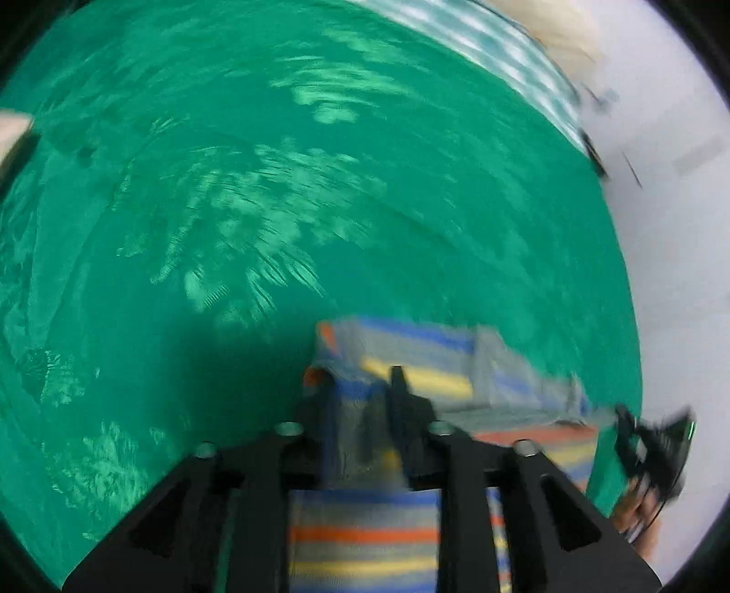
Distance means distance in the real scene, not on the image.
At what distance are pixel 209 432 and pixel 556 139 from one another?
0.84m

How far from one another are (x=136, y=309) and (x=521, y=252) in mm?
325

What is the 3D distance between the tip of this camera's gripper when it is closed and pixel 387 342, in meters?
0.03

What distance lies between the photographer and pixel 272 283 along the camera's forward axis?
0.493 ft

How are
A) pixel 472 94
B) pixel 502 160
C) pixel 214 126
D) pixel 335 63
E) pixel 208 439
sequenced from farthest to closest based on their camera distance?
pixel 472 94
pixel 502 160
pixel 335 63
pixel 214 126
pixel 208 439

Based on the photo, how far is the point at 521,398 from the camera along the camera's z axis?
19.2cm

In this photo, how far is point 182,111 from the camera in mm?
148

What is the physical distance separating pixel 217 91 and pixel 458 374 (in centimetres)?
28.9

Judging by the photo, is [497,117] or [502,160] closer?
[502,160]

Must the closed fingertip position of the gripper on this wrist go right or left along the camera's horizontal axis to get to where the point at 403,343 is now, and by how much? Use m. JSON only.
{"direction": "right", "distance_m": 0.024}

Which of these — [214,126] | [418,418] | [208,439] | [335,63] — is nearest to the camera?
[418,418]

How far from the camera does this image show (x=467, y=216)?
0.23m

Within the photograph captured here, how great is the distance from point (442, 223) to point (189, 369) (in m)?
0.21

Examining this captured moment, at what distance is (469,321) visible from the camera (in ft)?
0.66

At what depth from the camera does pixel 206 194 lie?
0.475 ft

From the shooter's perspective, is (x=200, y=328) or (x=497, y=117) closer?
(x=200, y=328)

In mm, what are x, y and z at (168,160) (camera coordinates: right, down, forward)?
(-128, -93, 138)

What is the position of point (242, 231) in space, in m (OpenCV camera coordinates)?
(-0.069, -0.040, 0.150)

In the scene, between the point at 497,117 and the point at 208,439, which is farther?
the point at 497,117

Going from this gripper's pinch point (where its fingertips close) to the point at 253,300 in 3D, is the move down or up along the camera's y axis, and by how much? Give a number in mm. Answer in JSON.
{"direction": "up", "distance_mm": 35}

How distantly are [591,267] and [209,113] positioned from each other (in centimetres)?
54.9

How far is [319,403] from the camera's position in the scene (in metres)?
0.09

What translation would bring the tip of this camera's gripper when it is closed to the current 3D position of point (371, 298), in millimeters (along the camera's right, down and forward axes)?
(7, -37, 43)

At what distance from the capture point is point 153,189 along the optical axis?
130 millimetres

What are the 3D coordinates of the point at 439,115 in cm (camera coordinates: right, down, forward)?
(9.3, -22.2, 27.5)

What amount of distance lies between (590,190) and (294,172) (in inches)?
28.75

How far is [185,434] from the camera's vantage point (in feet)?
0.36
